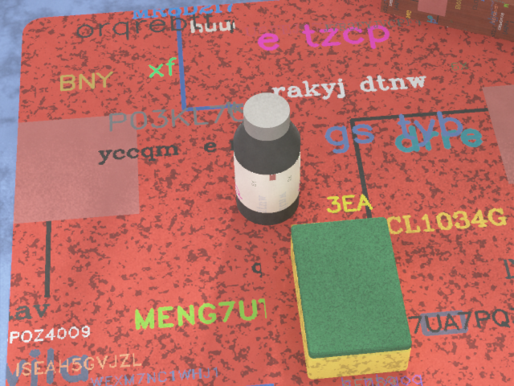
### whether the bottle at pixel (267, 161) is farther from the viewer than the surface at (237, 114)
no

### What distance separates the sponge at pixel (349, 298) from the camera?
728 mm

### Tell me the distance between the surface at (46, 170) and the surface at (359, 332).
270 mm

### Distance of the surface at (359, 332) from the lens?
713 mm

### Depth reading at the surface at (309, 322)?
718 mm

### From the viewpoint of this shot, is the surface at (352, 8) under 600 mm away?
no

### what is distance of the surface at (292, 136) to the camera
754 mm

